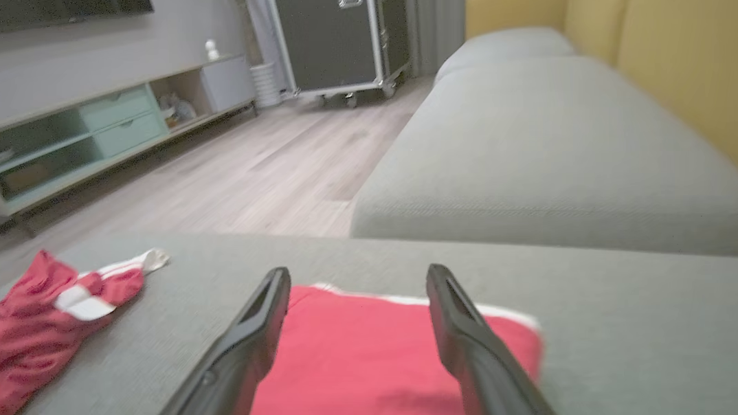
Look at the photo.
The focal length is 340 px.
Going straight from the folded garment seen at (360, 374) to pixel (418, 411) covers 1.3 in.
Going straight from pixel (247, 98) to pixel (223, 91) covers 9.5 in.
From where the picture was taken, the folded garment seen at (360, 374) is about 6.1 in away.
